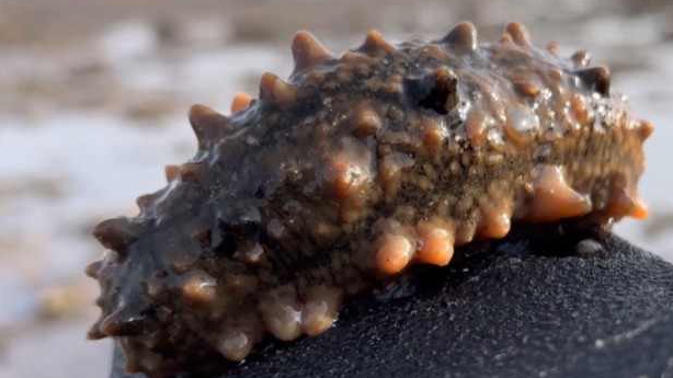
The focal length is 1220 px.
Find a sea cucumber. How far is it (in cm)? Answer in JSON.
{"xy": [357, 192], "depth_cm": 16.6}
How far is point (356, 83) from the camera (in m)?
0.172
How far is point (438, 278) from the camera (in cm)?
17.5
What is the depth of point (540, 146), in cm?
17.8
